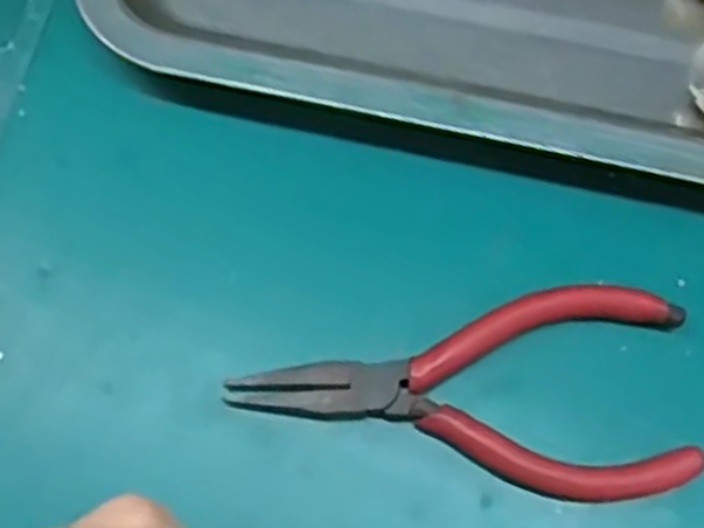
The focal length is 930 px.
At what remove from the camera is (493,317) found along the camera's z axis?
26.0cm

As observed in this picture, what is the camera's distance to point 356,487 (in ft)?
0.845

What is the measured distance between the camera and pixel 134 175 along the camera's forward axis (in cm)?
28.7

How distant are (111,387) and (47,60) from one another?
4.39 inches

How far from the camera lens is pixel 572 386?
0.269 m

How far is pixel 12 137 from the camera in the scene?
0.292m

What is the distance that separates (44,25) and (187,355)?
12.4cm

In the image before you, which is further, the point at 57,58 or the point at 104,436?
the point at 57,58

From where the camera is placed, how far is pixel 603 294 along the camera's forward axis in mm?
261

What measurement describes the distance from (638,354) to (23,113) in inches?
8.00

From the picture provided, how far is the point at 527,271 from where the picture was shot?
0.273 metres

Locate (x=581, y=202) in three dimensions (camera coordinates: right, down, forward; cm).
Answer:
(6.9, -1.8, 27.9)

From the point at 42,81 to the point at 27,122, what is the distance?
15 millimetres

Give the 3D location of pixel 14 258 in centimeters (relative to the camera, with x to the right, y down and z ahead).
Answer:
(-10.2, -0.2, 28.0)

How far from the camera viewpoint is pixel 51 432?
26.4 centimetres

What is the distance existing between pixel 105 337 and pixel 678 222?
0.174m

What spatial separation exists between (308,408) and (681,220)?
125 millimetres

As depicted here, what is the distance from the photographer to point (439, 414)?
0.253 m

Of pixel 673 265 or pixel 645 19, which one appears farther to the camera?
pixel 645 19

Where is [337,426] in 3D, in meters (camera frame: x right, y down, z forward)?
(-0.004, 0.046, 0.264)

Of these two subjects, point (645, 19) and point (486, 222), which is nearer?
point (486, 222)
